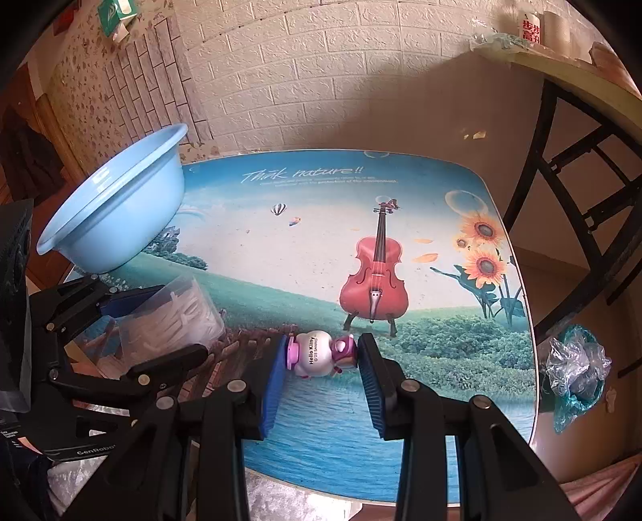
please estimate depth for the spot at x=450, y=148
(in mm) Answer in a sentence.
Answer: The camera is 580mm from the spot at x=450, y=148.
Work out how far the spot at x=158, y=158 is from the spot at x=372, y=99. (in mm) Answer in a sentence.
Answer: I'd say 601mm.
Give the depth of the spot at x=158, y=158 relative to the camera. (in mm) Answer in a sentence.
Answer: The spot at x=158, y=158 sits about 182mm away.
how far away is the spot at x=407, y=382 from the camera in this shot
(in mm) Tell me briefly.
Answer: Close to 76mm.
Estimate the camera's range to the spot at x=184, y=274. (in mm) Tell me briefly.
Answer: Approximately 198mm.
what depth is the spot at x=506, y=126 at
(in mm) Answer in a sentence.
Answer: The depth is 443mm.
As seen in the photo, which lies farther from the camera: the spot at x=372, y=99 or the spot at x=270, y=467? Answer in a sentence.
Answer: The spot at x=372, y=99 is farther.
